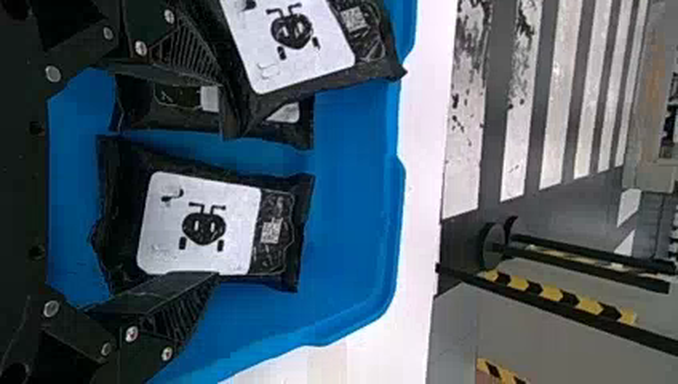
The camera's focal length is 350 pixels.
Please report the distance between the lens and pixel column 530, row 79.
a) 122.3cm
b) 172.0cm
c) 340.0cm
d) 241.8cm
-> d
Estimate the distance from the camera to pixel column 323, row 229.
a) 42.9cm
b) 29.8cm
-> b
Who's closer to the camera, pixel column 59, row 271 or pixel column 562, row 172?
a) pixel column 59, row 271
b) pixel column 562, row 172
-> a
